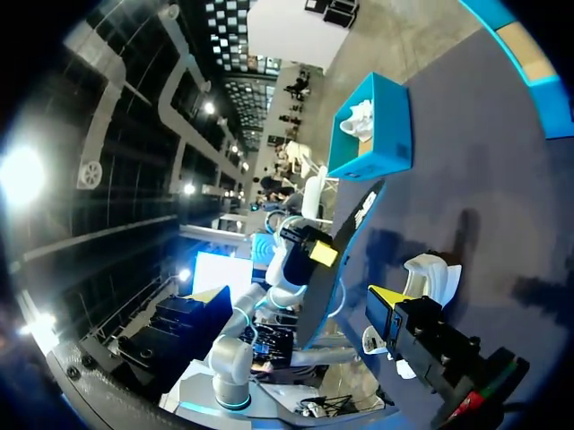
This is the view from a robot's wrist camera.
Operator: Does the spot at (301, 275) or the spot at (137, 217) sit farther from the camera? Reply in plain English.
Robot: The spot at (137, 217), by depth.
Operator: Is the spot at (446, 211) or the spot at (179, 227) the nearer one? Reply in plain English.
Robot: It's the spot at (446, 211).
Operator: Please compute the straight-line distance between the spot at (137, 217) and the spot at (301, 275). Reply in plain English.
Robot: Best guess: 5.66m.
Operator: I'd like the distance from the camera to the spot at (273, 87). Reply in plain English.
Robot: I'd say 5.90m.
Operator: How far into the scene is the spot at (231, 361), counting from the camera? Reply in plain English.
Robot: Roughly 0.36m.
